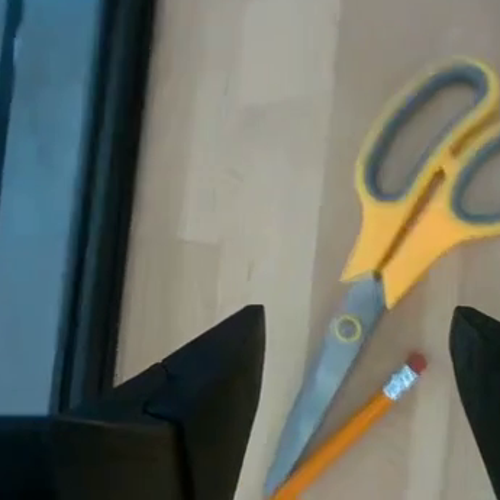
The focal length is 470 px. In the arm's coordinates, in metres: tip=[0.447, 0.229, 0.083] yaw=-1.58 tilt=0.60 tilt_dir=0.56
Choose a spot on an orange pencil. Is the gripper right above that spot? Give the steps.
Orange pencil: pixel (402, 380)
Where the gripper would land: (416, 320)
Gap right in the image ≈ -0.006 m
Gap up in the image ≈ -0.023 m
Image right, in the arm's axes = (cos(yaw), sin(yaw)) = (cos(-1.58), sin(-1.58)) = (-0.009, -1.000)
Image up, in the arm's axes = (-sin(yaw), cos(yaw)) = (1.000, -0.009)
Move = gap right · image right + gap up · image up = -0.006 · (-0.009, -1.000) + (-0.023) · (1.000, -0.009) = (-0.023, 0.006) m
New position = tip + move = (0.447, 0.229) + (-0.023, 0.006) = (0.424, 0.235) m
Distance to move = √((-0.023)² + 0.006²) = 0.024 m
Lined up (within 0.02 m)? 0.024 ≥ 0.02, so no
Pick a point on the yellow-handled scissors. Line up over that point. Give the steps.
Yellow-handled scissors: pixel (418, 221)
Where the gripper would land: (416, 320)
Gap right in the image ≈ 0.003 m
Gap up in the image ≈ 0.038 m
Image right, in the arm's axes = (cos(yaw), sin(yaw)) = (cos(-1.58), sin(-1.58)) = (-0.009, -1.000)
Image up, in the arm's axes = (-sin(yaw), cos(yaw)) = (1.000, -0.009)
Move = gap right · image right + gap up · image up = 0.003 · (-0.009, -1.000) + 0.038 · (1.000, -0.009) = (0.038, -0.003) m
New position = tip + move = (0.447, 0.229) + (0.038, -0.003) = (0.485, 0.226) m
Distance to move = √(0.038² + (-0.003)²) = 0.038 m
Already lined up (within 0.02 m)? 0.038 ≥ 0.02, so no
